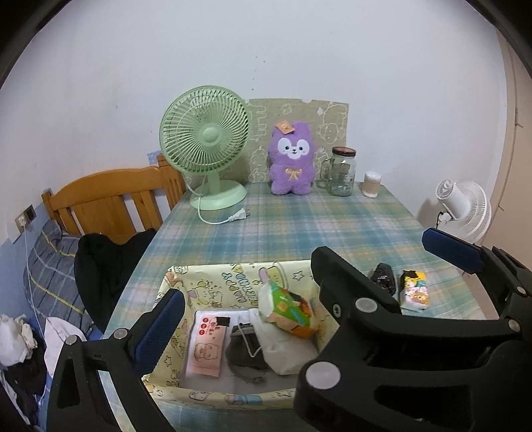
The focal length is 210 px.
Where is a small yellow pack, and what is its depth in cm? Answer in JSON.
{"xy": [413, 291], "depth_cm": 26.8}
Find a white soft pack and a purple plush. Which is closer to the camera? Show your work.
White soft pack: pixel (285, 352), depth ≈ 18.2 cm
Purple plush: pixel (292, 160), depth ≈ 54.4 cm
Comparison: 18.2 < 54.4
Closer: white soft pack
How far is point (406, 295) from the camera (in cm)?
26.1
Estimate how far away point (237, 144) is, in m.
0.445
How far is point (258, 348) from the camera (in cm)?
20.2
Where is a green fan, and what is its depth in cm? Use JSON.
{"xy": [206, 146], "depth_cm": 40.2}
